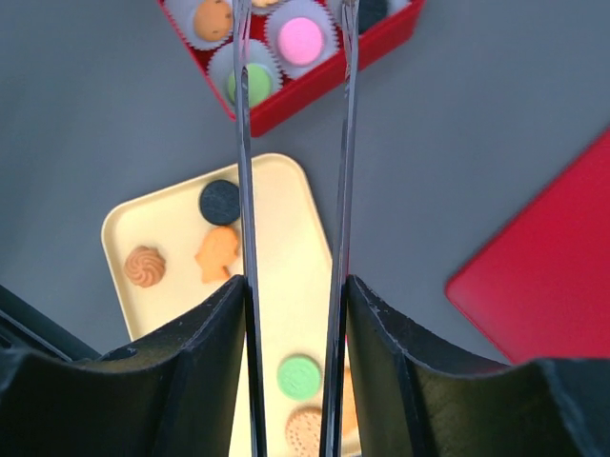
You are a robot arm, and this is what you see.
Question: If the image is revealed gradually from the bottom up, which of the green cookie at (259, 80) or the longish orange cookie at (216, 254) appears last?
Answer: the green cookie

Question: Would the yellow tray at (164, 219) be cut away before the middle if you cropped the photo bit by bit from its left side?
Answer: yes

